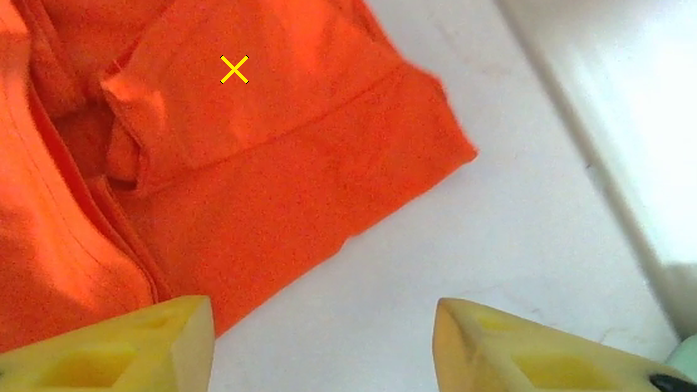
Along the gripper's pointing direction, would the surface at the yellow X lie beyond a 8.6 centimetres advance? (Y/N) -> Y
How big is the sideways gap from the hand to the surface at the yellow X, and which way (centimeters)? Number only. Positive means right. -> -5.1
